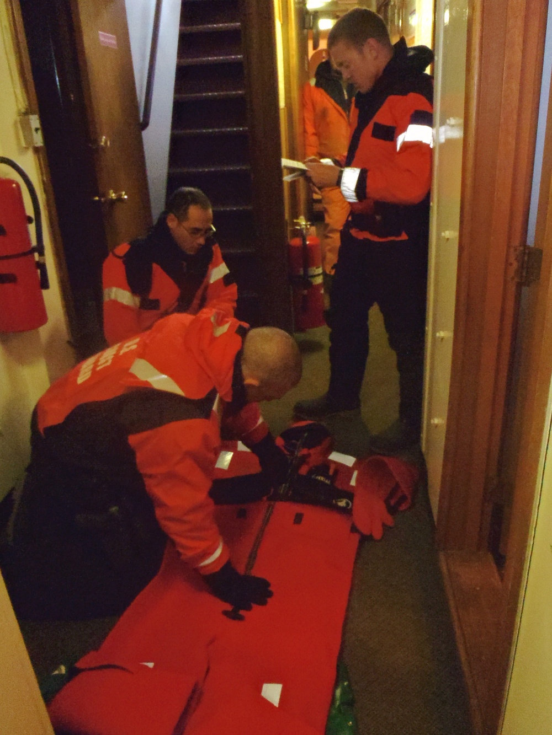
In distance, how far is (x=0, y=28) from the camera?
187 centimetres

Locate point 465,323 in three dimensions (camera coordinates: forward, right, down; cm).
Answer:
(144, 48, -11)

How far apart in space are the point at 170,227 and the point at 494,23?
1399 mm

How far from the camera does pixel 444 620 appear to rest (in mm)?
1526

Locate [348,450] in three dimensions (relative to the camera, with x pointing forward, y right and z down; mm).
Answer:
(2309, 294, 338)

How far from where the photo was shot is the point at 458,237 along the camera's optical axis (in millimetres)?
1409

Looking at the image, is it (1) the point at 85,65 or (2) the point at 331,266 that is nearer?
(1) the point at 85,65

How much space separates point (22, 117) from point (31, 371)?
892 mm

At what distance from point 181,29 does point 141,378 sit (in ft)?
11.3

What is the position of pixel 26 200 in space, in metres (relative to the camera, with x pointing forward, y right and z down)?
(2.07, -0.91, -0.61)

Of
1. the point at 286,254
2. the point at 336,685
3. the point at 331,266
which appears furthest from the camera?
the point at 331,266

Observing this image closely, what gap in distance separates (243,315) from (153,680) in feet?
8.31

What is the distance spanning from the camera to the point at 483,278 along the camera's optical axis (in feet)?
4.50

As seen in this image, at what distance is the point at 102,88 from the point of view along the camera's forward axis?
102 inches

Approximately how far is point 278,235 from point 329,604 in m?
2.14

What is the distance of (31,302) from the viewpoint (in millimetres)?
1815

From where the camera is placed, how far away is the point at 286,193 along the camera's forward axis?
3.43 metres

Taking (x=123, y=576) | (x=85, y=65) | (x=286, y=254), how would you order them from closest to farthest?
1. (x=123, y=576)
2. (x=85, y=65)
3. (x=286, y=254)

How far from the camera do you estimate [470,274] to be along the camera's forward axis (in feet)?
4.53

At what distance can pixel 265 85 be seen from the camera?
289cm

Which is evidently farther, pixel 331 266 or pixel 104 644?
pixel 331 266

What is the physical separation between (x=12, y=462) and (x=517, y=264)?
165 centimetres

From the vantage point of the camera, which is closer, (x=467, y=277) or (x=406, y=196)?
(x=467, y=277)
